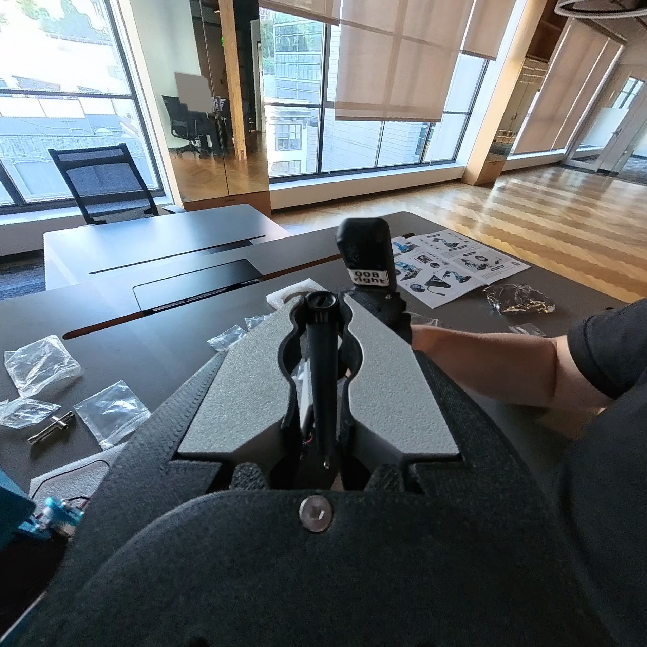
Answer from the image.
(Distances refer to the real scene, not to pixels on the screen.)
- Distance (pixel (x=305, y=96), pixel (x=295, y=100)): 0.14 m
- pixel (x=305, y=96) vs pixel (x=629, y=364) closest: pixel (x=629, y=364)
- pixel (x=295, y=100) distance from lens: 3.36 m
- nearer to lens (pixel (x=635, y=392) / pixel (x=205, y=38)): pixel (x=635, y=392)
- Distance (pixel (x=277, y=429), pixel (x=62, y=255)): 1.85 m
